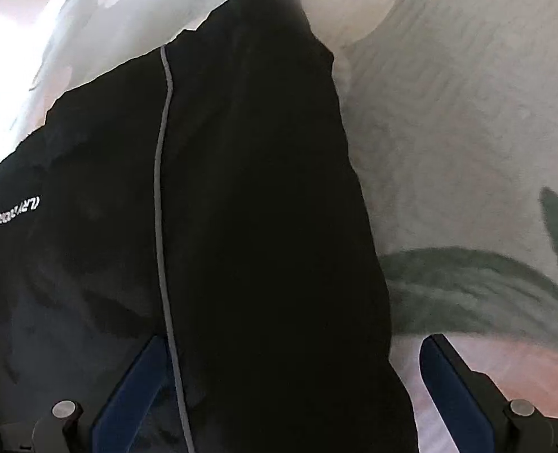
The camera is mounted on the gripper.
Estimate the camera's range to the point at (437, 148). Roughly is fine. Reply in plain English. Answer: Its depth is about 18 cm.
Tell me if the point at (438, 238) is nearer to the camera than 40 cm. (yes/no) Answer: yes
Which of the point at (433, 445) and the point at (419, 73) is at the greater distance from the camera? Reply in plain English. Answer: The point at (419, 73) is farther.
